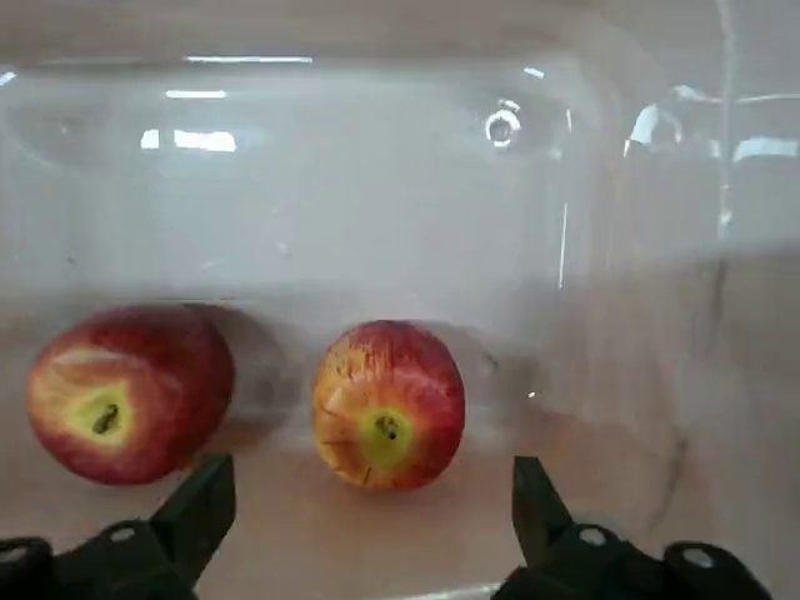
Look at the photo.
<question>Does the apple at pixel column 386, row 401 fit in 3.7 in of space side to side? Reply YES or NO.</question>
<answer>YES</answer>
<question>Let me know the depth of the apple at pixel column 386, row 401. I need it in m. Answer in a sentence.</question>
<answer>From where the picture was taken, the apple at pixel column 386, row 401 is about 0.183 m away.</answer>
